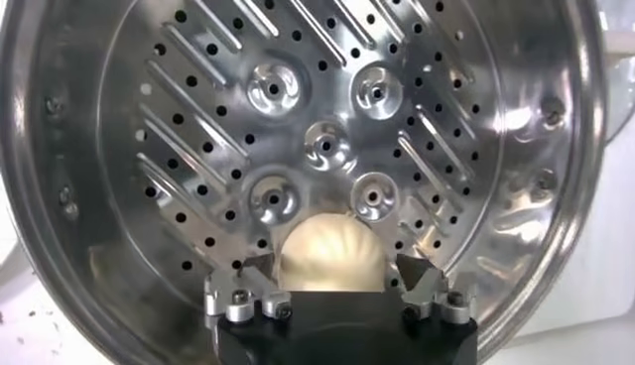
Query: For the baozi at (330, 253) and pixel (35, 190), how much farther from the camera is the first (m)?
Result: 0.095 m
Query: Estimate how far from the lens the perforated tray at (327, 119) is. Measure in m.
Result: 0.217 m
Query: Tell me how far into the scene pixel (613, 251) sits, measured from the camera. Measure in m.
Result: 0.501 m
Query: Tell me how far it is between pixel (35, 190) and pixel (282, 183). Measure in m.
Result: 0.126 m
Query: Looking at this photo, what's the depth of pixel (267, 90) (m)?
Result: 0.205 m
